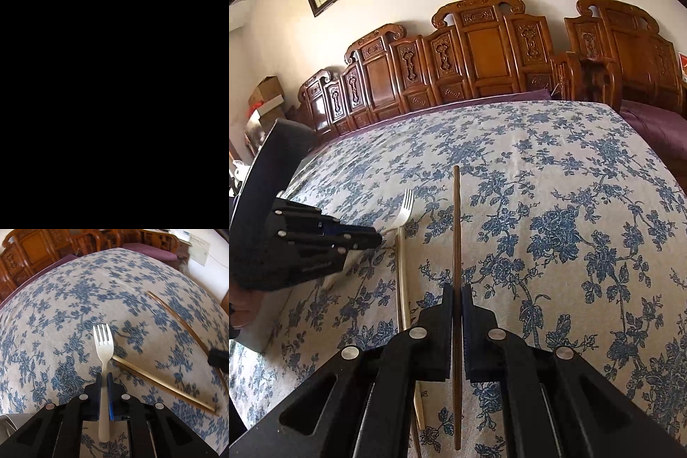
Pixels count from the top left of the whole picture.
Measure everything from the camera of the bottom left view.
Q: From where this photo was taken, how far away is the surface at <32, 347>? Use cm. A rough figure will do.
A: 16 centimetres
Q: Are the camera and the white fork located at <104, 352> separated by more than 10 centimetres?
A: yes
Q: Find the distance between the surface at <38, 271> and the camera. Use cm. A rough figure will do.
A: 64 centimetres
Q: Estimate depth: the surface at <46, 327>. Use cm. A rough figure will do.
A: 17 centimetres
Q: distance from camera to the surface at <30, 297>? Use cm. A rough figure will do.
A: 24 centimetres
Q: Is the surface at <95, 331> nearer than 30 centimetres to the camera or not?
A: yes
